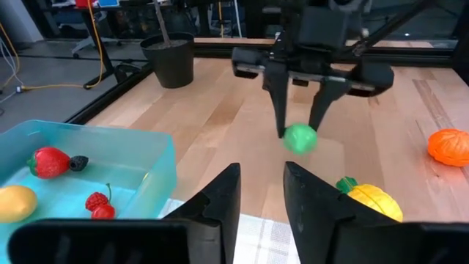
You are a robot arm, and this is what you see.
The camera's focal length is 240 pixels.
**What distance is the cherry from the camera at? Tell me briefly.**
Close to 26.6 cm.

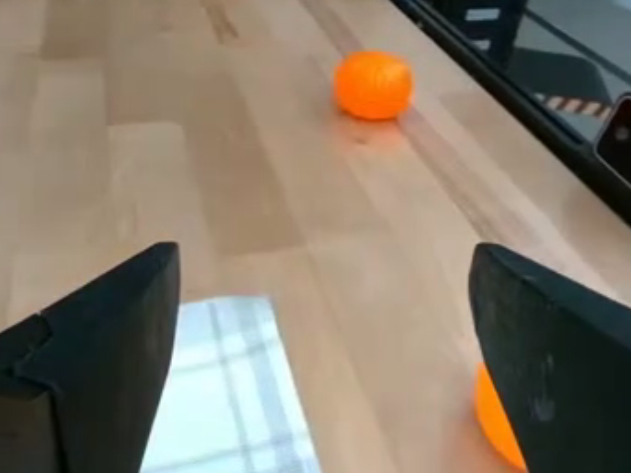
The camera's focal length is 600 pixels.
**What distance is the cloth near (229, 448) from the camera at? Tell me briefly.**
Close to 20.9 cm.

